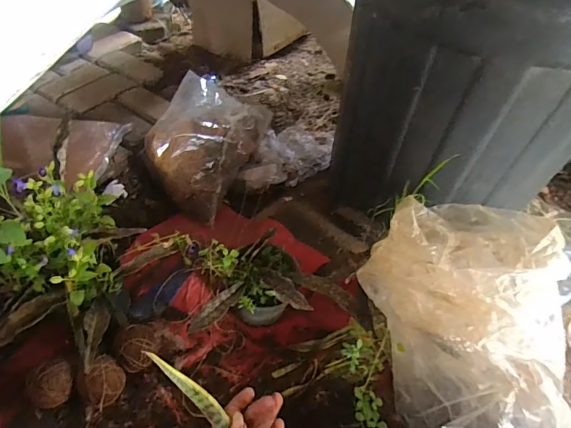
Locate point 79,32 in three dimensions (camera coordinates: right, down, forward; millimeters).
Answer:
(-311, -274, 579)

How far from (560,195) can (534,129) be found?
0.63 m

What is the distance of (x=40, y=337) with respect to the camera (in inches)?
26.68

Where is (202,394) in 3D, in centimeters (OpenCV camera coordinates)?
(-8.3, 17.8, 39.7)

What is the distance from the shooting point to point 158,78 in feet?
3.99

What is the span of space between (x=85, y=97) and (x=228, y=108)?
0.53 m

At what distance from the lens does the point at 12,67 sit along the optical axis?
0.50 metres

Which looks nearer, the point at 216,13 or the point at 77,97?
the point at 77,97

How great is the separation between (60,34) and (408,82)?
515mm

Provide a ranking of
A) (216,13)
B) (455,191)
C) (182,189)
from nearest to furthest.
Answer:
(455,191), (182,189), (216,13)

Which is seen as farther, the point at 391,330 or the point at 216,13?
the point at 216,13

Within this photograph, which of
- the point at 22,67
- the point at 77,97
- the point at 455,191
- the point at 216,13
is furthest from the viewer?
the point at 216,13

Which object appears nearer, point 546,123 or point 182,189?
point 546,123

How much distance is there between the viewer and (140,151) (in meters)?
0.97

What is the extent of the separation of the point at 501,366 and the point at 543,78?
1.167ft

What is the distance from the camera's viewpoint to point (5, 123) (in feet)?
2.86

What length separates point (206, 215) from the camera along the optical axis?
89.2 cm

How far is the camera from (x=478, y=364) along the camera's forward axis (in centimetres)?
50.2

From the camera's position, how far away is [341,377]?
70.1 cm

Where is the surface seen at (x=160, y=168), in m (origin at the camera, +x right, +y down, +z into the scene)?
(-0.275, -0.101, 0.860)

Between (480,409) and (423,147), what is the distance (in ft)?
1.22

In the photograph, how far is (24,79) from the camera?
1.708 feet

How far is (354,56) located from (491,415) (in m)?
0.56
